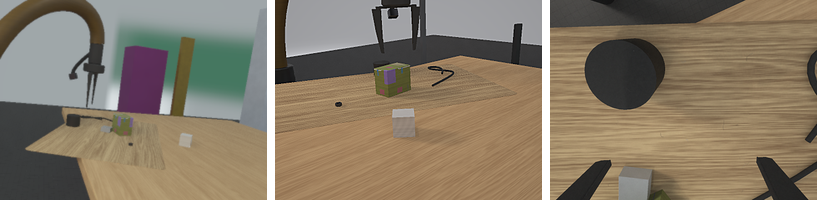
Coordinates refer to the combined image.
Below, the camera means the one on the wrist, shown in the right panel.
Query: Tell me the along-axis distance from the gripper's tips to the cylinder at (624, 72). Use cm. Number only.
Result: 3.5
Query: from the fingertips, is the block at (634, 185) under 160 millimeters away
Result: Yes
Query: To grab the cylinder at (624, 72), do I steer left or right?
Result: left
